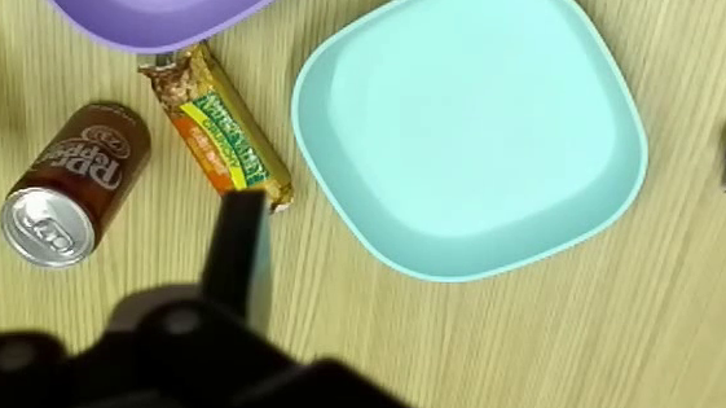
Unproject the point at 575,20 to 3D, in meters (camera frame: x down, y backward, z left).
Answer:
(-0.101, -0.514, -0.116)

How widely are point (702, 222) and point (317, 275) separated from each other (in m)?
0.25

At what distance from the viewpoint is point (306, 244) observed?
634 mm

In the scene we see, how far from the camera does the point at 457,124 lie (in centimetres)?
57.3

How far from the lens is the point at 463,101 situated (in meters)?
0.56

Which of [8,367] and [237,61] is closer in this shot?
[8,367]

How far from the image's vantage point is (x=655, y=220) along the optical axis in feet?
1.96

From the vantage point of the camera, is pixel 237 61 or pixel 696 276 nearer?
pixel 237 61

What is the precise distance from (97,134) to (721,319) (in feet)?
1.36

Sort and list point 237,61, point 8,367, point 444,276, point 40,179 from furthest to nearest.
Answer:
point 444,276, point 237,61, point 40,179, point 8,367

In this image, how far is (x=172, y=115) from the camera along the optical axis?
56.4 centimetres

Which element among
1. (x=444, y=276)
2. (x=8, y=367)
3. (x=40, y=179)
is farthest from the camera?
(x=444, y=276)

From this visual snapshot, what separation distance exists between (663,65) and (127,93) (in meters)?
0.32

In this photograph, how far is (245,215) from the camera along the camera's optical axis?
14.7 cm

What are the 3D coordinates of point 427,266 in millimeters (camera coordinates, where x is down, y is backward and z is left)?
(39, -610, -41)

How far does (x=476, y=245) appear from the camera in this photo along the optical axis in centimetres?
61.1

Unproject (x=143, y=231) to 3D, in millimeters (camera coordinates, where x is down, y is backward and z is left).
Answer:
(18, -644, 150)

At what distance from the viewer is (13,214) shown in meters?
0.52

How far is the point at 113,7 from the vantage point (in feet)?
1.80

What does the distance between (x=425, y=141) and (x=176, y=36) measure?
0.16 meters

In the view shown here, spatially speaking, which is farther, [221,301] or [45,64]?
[45,64]

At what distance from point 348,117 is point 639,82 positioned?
0.568 feet

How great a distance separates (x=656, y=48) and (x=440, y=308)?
228 millimetres
